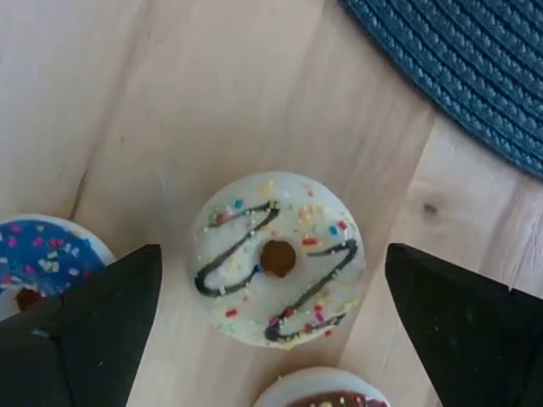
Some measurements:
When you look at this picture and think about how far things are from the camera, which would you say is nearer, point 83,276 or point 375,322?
point 83,276
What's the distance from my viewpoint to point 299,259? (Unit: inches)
4.0
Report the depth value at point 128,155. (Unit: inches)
4.1
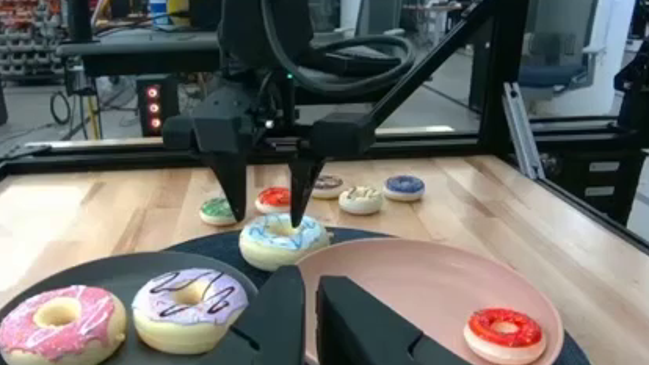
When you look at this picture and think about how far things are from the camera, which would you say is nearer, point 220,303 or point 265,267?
point 220,303
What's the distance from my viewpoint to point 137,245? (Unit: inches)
20.1
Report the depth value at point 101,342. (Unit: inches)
12.7
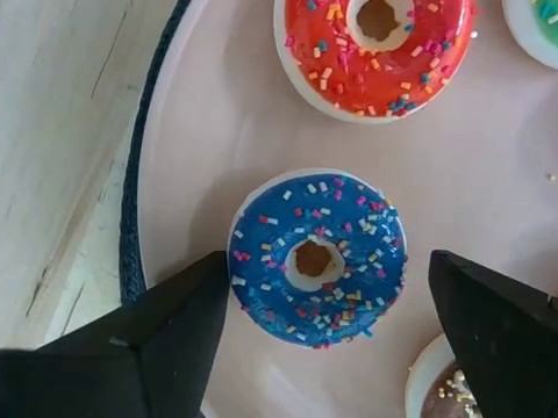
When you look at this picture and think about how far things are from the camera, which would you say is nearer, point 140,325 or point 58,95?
point 140,325
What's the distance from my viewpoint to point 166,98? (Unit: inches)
3.5
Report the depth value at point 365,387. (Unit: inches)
4.9
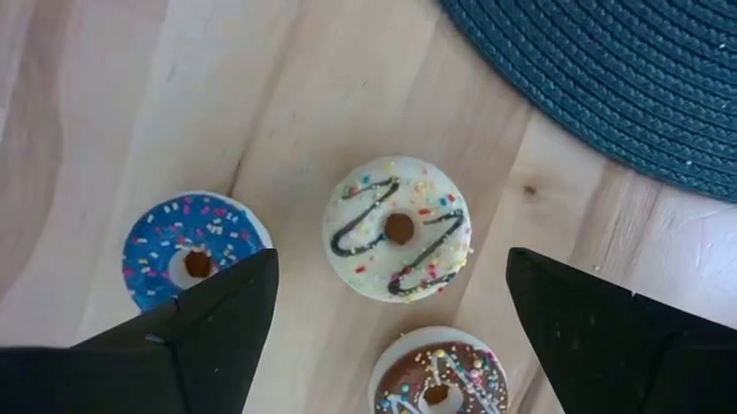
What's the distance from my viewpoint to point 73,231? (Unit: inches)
5.3
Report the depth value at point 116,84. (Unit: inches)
5.1
